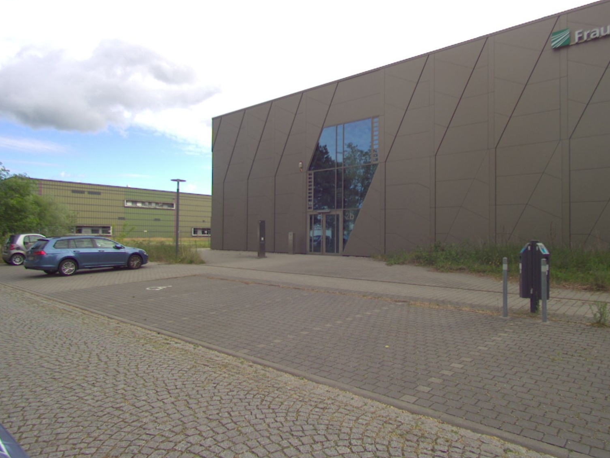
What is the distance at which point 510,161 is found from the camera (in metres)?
17.0

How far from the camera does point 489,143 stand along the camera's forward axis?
17623 millimetres

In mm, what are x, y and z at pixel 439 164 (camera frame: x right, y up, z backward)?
(6376, 2956, -19105)

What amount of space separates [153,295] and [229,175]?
1958 centimetres

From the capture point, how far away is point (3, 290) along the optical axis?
40.4 ft

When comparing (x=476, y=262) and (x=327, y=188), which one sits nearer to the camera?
(x=476, y=262)

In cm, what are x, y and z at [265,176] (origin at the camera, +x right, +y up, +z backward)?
(-262, 346, -2720)

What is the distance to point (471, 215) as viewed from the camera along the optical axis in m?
18.0

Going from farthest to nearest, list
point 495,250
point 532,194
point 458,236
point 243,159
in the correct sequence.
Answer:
1. point 243,159
2. point 458,236
3. point 532,194
4. point 495,250

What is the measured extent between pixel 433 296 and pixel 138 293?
7958 mm

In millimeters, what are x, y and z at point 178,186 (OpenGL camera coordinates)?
(-6669, 2185, -21569)

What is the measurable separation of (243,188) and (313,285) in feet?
57.9

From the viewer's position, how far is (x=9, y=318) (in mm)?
7714

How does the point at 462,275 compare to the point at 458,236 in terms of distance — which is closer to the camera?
the point at 462,275

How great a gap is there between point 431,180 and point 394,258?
13.3ft

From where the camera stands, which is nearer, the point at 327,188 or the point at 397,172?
the point at 397,172

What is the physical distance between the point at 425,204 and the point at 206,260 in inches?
495

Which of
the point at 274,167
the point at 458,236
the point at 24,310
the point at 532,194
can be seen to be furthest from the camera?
the point at 274,167

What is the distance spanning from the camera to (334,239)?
23249mm

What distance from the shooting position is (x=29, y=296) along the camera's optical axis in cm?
1134

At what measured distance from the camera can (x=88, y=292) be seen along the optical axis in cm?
1194

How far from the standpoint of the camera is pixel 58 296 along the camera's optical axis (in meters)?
11.0

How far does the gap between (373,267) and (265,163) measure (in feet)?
42.4
